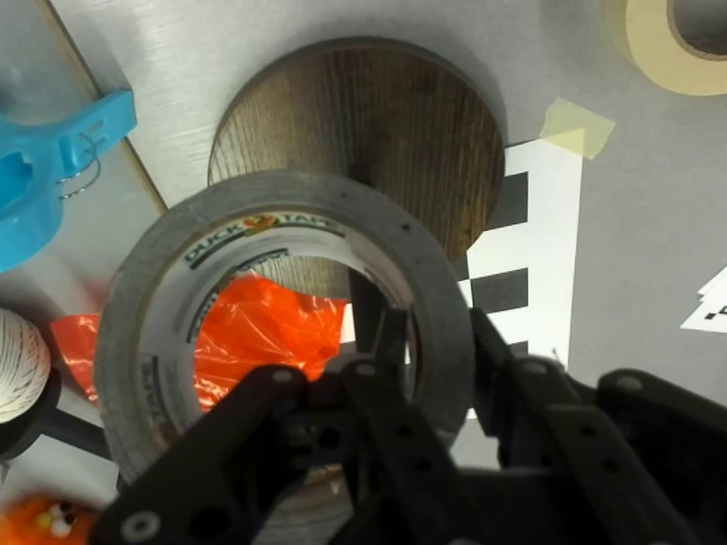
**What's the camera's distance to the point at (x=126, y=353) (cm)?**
Around 15.2 cm.

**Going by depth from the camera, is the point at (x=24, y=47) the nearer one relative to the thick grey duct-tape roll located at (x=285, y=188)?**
No

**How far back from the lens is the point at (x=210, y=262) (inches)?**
6.7 in or so.

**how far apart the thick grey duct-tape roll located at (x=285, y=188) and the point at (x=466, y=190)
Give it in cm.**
18.8 cm or so.

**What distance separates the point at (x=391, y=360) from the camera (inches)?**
Depth: 5.2 in.

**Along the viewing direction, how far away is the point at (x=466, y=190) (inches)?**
Around 13.0 in.

